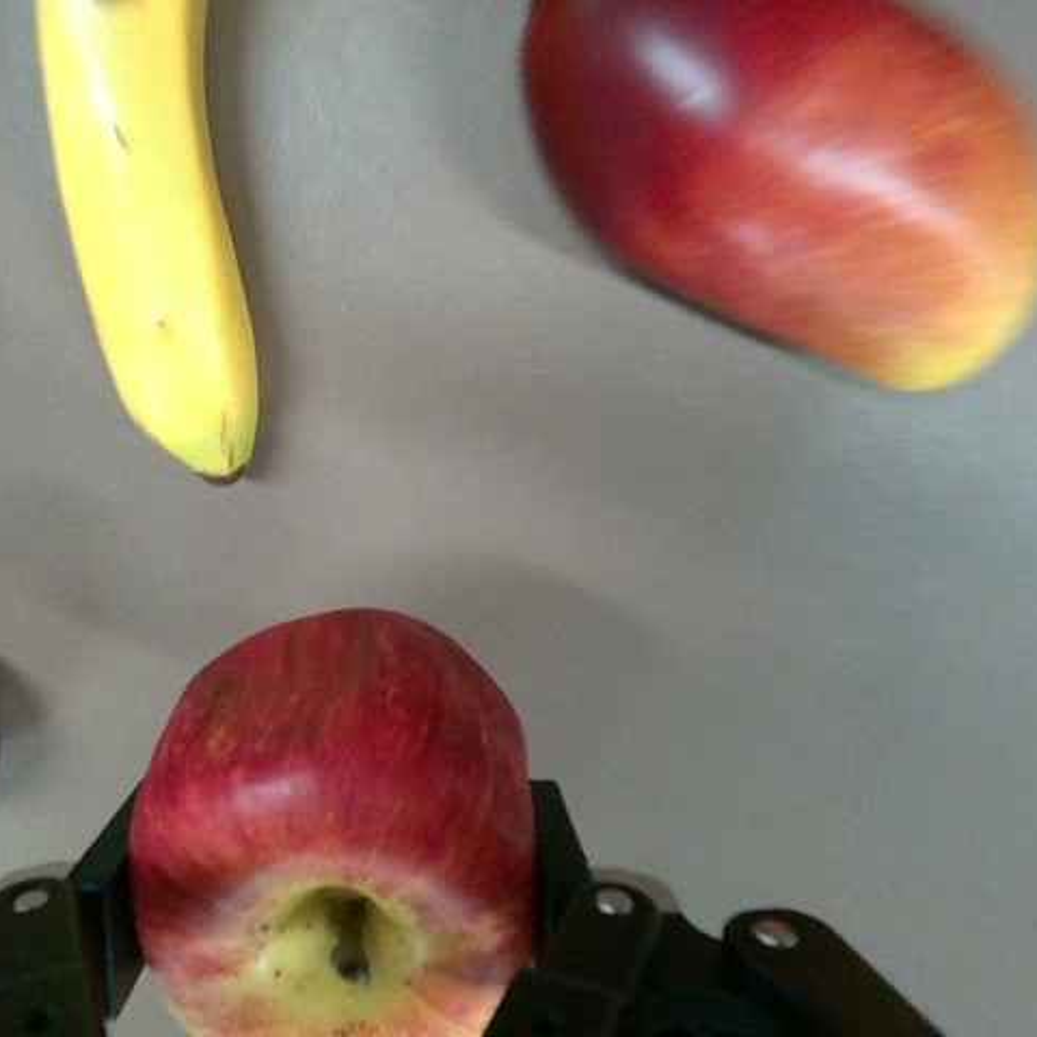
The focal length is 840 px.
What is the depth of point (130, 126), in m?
0.172
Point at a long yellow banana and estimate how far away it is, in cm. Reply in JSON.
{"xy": [122, 59], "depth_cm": 16.7}
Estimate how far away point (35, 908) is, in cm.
11.1
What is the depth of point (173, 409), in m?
0.197
